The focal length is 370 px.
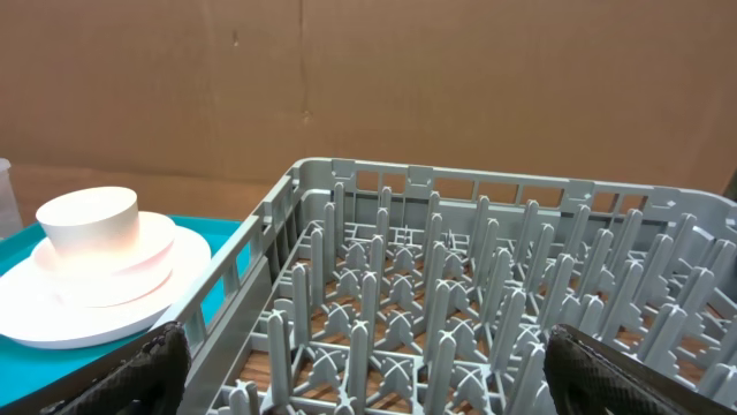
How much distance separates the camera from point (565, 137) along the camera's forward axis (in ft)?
1.82

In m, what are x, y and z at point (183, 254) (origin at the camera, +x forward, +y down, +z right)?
(0.402, 0.052, -0.196)

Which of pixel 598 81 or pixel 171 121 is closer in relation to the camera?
pixel 598 81

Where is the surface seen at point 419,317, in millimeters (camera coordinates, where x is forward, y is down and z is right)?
(347, 104, 51)

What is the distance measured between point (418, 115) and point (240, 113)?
283 mm

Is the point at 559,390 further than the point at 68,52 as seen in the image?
No

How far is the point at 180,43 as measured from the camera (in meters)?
0.56

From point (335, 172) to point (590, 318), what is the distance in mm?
306

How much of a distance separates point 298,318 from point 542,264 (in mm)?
243

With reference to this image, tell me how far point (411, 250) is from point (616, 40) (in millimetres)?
394

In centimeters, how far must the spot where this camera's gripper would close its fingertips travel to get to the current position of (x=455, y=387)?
21.2

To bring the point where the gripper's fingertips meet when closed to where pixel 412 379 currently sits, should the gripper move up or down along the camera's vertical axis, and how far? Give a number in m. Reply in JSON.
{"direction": "down", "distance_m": 0.097}

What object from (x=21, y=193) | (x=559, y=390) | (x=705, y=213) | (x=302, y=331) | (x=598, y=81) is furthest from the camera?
(x=21, y=193)

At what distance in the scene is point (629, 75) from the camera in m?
0.51

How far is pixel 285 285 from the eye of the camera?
375 millimetres

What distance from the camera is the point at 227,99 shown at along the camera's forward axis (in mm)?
591

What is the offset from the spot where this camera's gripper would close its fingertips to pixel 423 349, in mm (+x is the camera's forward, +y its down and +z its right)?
(223, 88, 50)

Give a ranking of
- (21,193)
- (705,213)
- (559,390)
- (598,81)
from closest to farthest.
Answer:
1. (559,390)
2. (705,213)
3. (598,81)
4. (21,193)

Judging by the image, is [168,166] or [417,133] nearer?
[417,133]

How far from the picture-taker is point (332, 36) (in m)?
0.53

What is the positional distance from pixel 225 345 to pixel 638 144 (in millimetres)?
607

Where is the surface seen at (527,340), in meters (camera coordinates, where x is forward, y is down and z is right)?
(0.302, 0.109, 0.132)

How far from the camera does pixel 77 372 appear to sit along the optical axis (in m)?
0.07

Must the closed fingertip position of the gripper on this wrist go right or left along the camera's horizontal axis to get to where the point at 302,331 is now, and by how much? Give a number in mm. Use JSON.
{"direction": "left", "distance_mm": 51}

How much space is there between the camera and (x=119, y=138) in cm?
64.5

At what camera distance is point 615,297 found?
0.33 m

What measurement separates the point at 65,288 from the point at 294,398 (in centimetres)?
23.5
